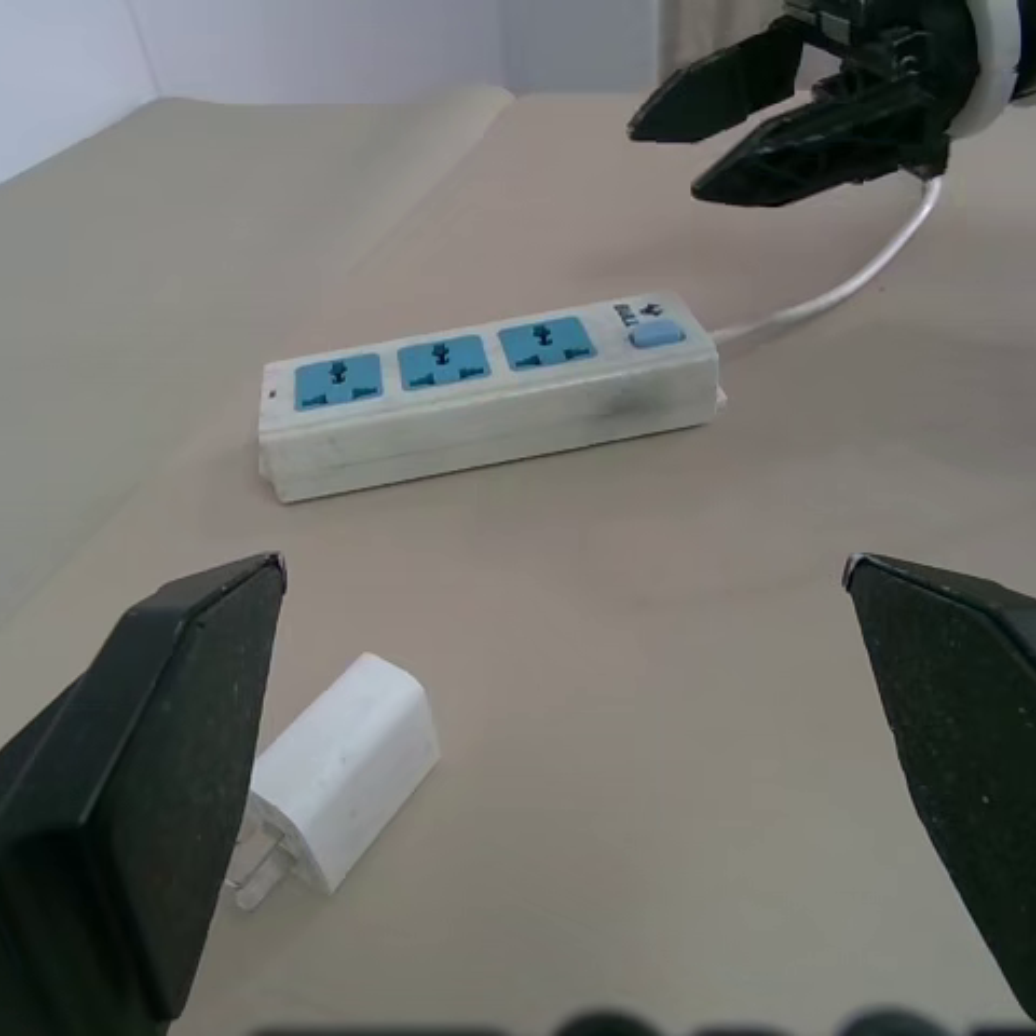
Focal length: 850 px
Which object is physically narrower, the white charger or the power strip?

white charger

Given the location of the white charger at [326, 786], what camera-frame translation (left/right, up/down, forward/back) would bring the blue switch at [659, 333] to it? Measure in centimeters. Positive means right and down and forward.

-10.4, +13.5, -12.8

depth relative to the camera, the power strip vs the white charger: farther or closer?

farther

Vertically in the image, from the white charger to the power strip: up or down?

up

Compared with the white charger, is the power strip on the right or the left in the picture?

right

